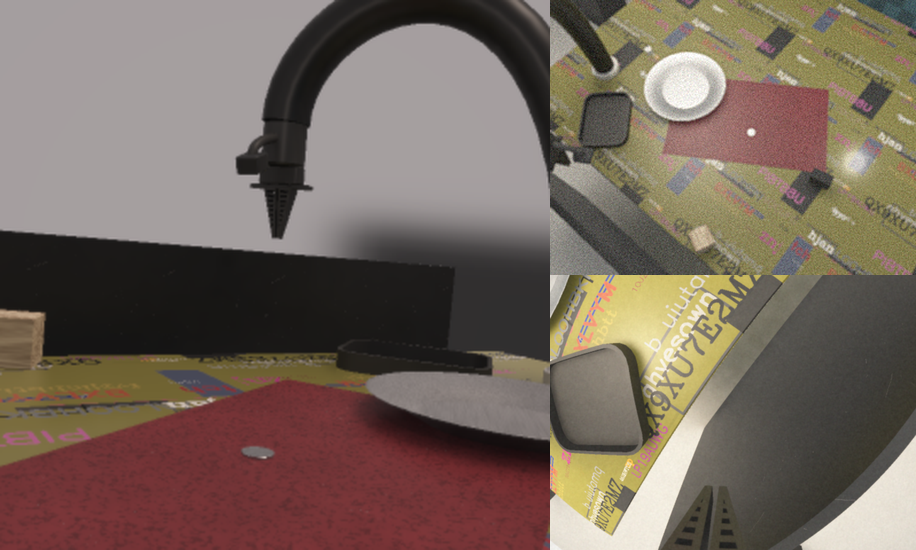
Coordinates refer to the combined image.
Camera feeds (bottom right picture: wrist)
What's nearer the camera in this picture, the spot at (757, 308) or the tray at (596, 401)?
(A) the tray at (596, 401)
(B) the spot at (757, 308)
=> B
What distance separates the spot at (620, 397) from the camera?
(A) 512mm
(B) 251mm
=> B
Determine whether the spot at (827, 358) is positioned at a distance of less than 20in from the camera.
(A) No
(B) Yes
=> B
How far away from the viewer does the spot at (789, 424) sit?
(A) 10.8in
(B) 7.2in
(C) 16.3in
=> A
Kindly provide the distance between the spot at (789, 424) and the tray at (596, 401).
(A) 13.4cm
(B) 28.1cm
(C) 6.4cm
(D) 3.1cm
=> B
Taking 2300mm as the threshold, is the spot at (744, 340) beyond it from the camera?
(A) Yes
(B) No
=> B
